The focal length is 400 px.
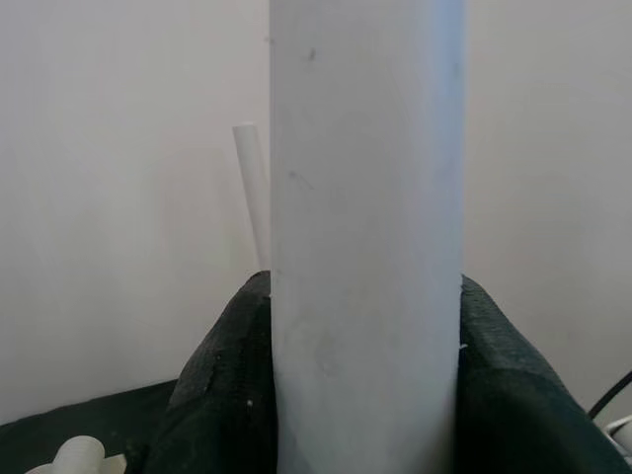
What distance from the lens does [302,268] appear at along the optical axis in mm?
60

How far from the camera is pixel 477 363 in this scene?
0.200 ft

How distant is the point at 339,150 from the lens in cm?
5.7

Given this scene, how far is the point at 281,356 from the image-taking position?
0.06 m

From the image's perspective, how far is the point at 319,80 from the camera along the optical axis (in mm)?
59

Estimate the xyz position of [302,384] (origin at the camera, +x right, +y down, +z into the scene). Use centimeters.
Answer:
(-0.2, 2.3, 6.1)

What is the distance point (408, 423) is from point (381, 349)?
1.2 cm

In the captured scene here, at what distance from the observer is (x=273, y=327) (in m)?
0.07

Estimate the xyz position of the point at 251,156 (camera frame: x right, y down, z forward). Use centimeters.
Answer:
(-7.8, -9.1, 46.3)

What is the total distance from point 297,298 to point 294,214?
0.042 ft

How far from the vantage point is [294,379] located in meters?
0.06

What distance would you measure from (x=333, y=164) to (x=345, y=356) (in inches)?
1.10

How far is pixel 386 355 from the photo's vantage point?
5.7 centimetres

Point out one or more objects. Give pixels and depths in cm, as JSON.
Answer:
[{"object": "leg", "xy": [366, 247], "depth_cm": 5.7}]
